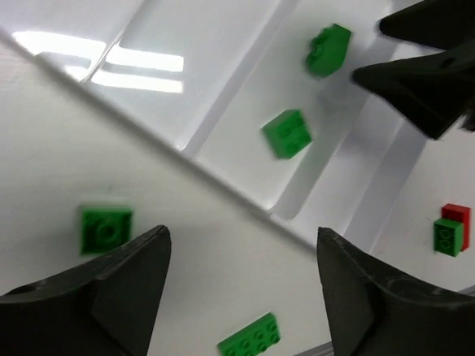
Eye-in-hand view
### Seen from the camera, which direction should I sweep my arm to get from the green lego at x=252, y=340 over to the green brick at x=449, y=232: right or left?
right

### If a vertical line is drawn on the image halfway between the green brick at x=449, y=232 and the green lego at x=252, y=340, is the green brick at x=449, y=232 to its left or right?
right

